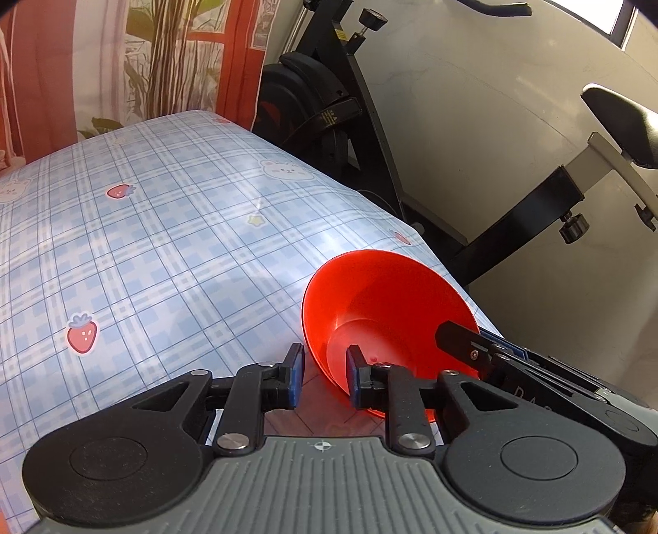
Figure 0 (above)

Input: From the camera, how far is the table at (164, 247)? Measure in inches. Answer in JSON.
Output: {"value_in": 8.0}
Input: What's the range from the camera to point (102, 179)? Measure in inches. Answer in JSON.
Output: {"value_in": 9.1}
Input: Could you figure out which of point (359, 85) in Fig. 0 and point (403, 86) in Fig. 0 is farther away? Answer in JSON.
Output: {"value": "point (403, 86) in Fig. 0"}
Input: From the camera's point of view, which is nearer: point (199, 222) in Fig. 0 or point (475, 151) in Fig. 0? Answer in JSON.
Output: {"value": "point (199, 222) in Fig. 0"}
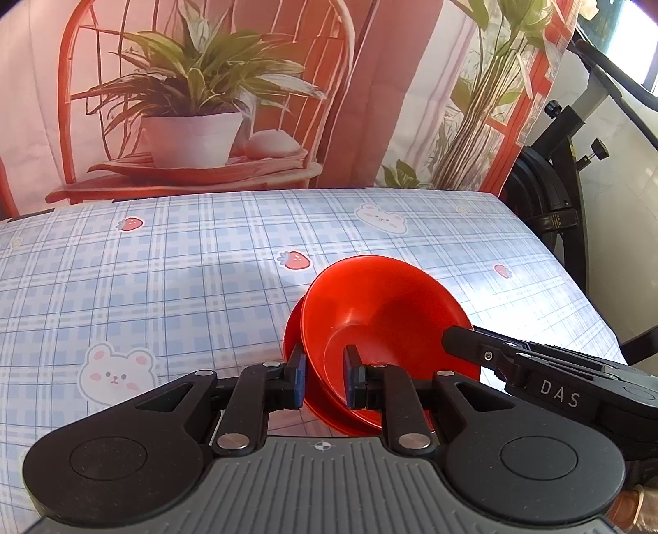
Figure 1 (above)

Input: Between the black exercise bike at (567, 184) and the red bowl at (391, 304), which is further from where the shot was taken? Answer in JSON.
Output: {"value": "black exercise bike"}
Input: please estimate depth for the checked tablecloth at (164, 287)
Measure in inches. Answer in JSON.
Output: {"value_in": 8.8}
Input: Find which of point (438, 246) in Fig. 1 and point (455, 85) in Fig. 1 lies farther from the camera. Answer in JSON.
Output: {"value": "point (455, 85) in Fig. 1"}
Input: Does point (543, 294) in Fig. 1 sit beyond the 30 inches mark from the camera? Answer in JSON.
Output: {"value": false}
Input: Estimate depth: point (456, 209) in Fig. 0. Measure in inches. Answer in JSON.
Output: {"value_in": 28.3}
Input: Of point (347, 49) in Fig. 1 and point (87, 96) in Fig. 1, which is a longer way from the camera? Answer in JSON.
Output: {"value": "point (347, 49) in Fig. 1"}
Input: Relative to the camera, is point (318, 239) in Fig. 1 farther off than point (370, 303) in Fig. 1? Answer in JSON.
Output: {"value": true}
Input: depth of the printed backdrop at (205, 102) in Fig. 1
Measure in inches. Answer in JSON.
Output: {"value_in": 12.5}
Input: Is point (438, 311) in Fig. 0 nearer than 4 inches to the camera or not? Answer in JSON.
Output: {"value": false}
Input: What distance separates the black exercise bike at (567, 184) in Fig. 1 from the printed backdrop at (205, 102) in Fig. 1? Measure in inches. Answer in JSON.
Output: {"value_in": 29.8}
